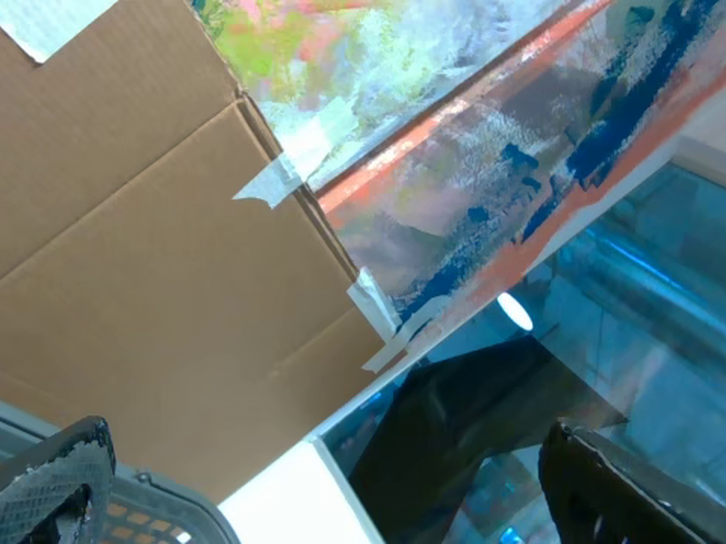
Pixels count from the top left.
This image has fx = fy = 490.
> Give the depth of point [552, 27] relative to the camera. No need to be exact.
Depth: 640 millimeters.
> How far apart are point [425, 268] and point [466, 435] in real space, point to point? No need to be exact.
It's about 310 millimeters.
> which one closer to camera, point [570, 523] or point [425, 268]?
The closer one is point [570, 523].
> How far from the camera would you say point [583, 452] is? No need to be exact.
Looks like 85 millimeters.
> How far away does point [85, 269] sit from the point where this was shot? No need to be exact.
Roughly 474 millimeters.
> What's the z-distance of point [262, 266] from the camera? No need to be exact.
I'd estimate 602 millimeters.
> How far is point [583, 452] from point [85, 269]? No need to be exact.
Looks like 503 millimeters.
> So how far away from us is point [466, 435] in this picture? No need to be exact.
About 866 millimeters from the camera.
